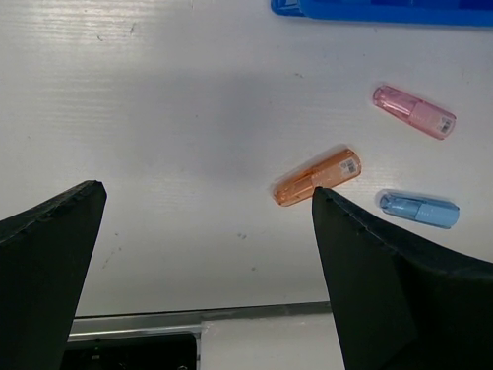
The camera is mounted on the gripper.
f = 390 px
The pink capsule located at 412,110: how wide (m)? 0.024 metres.
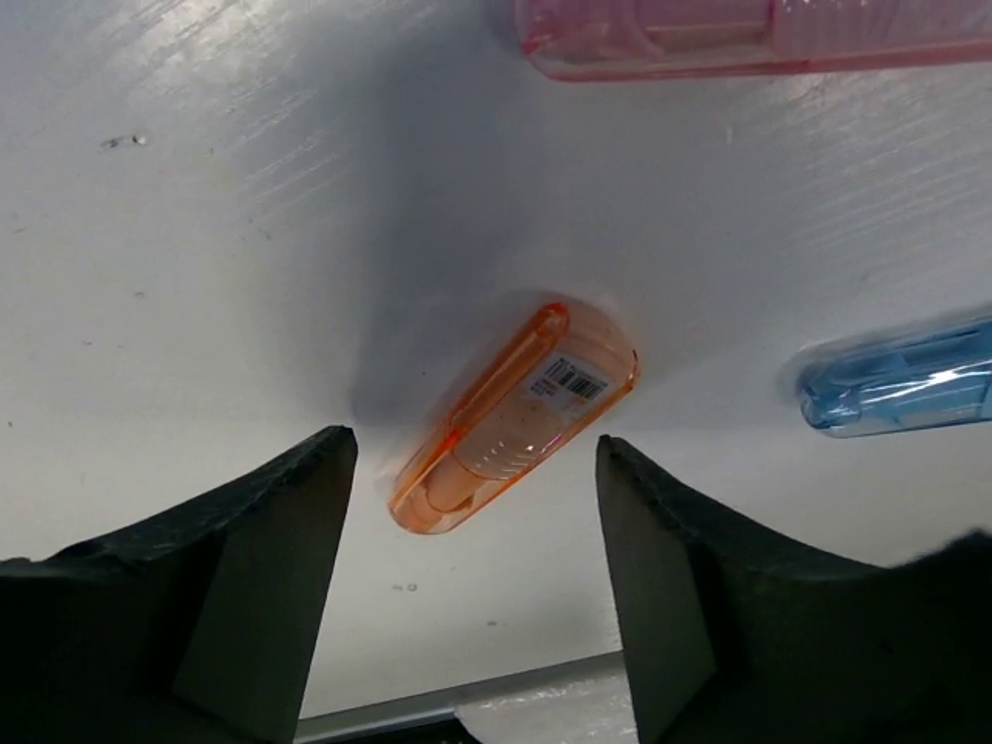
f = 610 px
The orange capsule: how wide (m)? 0.025 metres.
